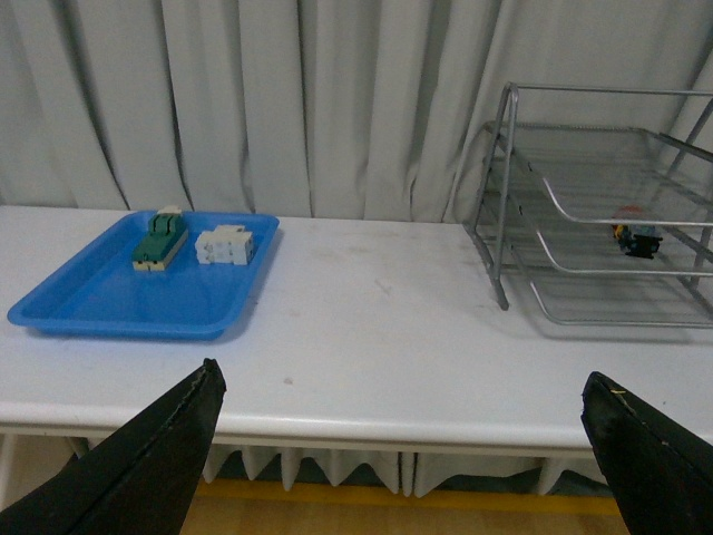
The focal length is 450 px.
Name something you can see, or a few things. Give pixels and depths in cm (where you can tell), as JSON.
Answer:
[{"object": "green-and-cream block", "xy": [159, 241], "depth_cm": 64.8}, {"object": "rack", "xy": [591, 213]}, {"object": "white block", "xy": [225, 246], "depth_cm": 64.4}, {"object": "button", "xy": [637, 236], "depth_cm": 67.1}]

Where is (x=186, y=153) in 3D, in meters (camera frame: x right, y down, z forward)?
(-0.282, -0.201, 0.737)

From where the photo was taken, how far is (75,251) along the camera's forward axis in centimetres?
68.1

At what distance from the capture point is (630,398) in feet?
0.289

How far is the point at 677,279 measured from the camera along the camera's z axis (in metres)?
0.659

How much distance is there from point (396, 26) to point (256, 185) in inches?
13.21

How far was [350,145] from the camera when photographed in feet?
2.400

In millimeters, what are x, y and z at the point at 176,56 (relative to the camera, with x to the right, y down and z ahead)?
(-264, -320, 648)

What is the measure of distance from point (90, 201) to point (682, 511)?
90.0 cm

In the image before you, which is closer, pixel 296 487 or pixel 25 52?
pixel 25 52

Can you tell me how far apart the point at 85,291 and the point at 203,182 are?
27.4 cm

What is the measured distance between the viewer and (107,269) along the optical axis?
25.00 inches

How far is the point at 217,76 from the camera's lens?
2.177ft

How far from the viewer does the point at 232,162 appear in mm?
739

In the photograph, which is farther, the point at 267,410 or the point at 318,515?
the point at 318,515

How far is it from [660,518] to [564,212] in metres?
0.424

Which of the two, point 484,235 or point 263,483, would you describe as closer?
point 484,235

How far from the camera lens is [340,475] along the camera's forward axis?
106.6 centimetres
